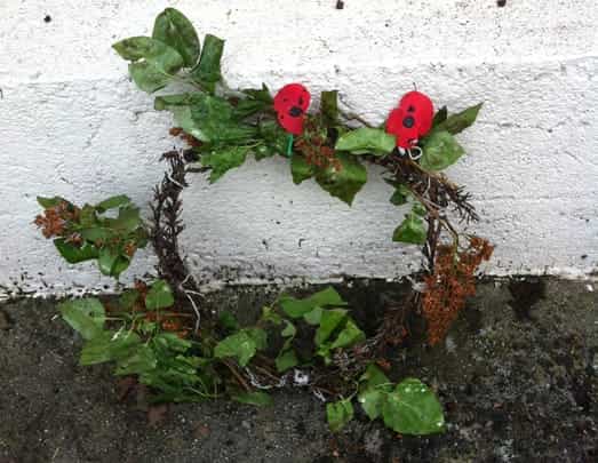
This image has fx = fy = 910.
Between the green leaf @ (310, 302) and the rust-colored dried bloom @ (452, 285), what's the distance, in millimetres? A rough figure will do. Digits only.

131

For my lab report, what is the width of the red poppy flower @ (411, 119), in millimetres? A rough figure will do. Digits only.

49

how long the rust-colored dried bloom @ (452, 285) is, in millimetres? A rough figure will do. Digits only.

105

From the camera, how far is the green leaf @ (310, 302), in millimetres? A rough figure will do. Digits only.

840

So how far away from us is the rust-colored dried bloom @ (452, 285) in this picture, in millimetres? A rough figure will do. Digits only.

825

